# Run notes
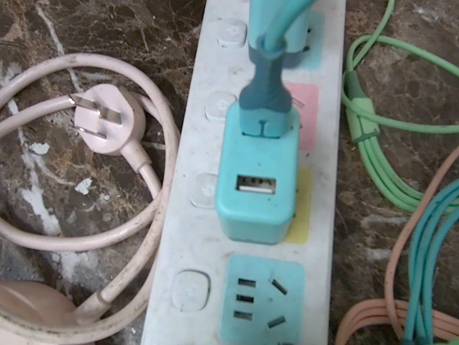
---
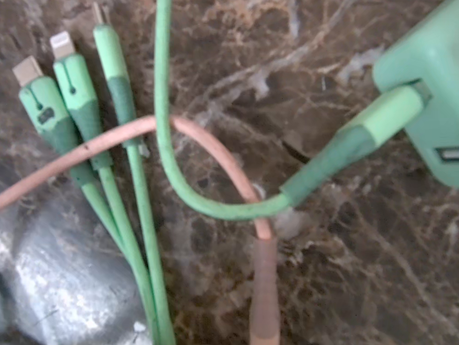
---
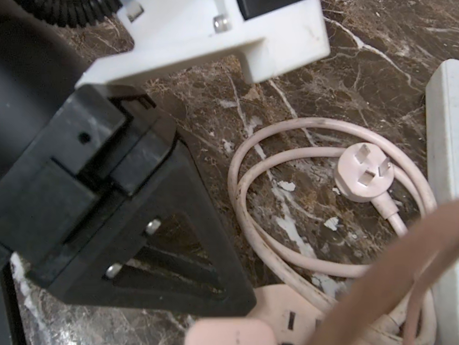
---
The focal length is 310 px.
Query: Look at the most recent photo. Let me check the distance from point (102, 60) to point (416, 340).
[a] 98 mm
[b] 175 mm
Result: [b] 175 mm
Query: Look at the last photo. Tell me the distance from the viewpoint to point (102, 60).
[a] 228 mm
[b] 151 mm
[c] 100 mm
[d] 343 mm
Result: [c] 100 mm
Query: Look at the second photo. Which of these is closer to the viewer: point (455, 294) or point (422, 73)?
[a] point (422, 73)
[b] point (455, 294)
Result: [a] point (422, 73)
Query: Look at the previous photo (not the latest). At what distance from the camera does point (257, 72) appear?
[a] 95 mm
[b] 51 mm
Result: [a] 95 mm
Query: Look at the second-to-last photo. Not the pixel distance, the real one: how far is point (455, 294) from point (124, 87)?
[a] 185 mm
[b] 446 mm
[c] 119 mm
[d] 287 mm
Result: [c] 119 mm
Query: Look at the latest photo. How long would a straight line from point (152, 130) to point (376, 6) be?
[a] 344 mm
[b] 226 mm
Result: [a] 344 mm
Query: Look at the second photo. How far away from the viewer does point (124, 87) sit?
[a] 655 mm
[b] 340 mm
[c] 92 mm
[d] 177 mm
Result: [c] 92 mm
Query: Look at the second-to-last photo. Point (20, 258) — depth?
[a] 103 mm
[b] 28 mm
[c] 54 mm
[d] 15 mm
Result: [a] 103 mm
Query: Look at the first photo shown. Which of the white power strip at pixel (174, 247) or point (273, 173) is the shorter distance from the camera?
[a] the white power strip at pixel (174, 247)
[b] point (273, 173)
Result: [b] point (273, 173)
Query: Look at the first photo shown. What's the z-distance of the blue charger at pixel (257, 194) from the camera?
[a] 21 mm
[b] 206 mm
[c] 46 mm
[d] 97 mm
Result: [d] 97 mm
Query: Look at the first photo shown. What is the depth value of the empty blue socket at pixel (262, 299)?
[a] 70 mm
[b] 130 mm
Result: [b] 130 mm
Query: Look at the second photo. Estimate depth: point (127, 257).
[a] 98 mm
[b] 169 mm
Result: [a] 98 mm
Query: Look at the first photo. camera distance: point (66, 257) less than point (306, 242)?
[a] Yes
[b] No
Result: [b] No
